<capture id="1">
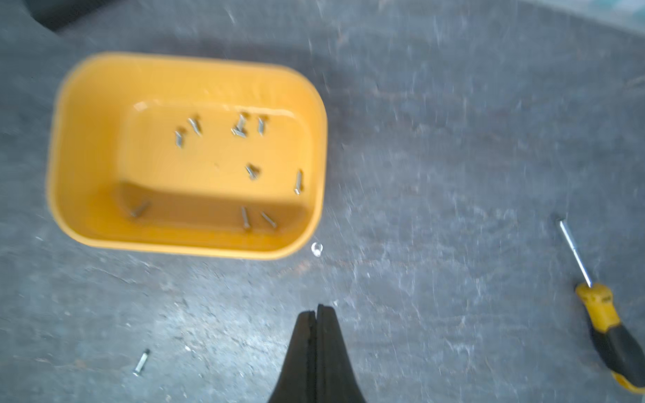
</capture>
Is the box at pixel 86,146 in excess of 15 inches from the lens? no
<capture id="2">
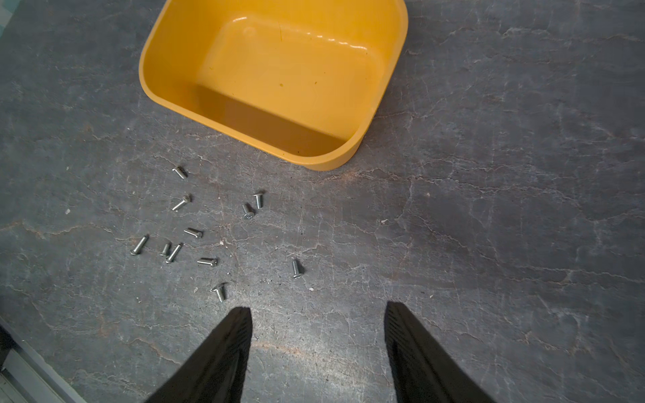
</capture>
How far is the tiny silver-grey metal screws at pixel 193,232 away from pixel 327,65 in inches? 9.2 inches
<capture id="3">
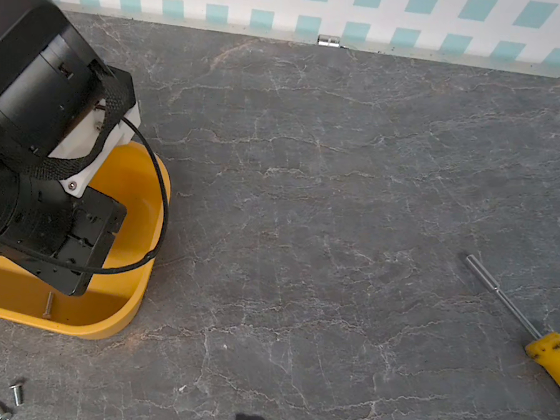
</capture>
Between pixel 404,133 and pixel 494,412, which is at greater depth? pixel 404,133
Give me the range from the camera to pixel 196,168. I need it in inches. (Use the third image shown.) 17.1 inches
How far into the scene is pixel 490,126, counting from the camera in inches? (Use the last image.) 21.2 inches
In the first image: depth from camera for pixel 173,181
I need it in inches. 10.5 inches
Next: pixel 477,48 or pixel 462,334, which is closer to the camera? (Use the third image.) pixel 462,334
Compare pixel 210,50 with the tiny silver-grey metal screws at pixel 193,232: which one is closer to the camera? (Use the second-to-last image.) the tiny silver-grey metal screws at pixel 193,232
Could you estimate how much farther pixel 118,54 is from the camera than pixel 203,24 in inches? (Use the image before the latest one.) 2.3 inches
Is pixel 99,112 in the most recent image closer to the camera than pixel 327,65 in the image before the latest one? yes
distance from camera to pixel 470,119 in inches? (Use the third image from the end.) 11.4 inches
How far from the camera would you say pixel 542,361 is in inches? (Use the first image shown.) 11.3 inches
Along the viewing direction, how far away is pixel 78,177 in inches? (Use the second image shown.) 12.3 inches
